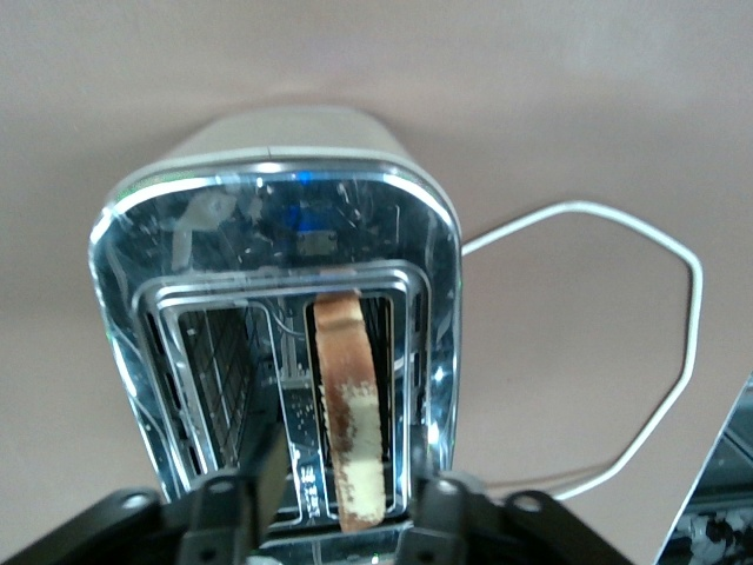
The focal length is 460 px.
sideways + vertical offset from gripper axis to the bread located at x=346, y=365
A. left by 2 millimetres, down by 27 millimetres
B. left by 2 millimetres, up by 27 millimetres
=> B.
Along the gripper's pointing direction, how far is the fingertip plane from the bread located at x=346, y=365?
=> 14 millimetres.
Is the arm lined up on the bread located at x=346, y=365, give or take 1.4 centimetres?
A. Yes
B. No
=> B.
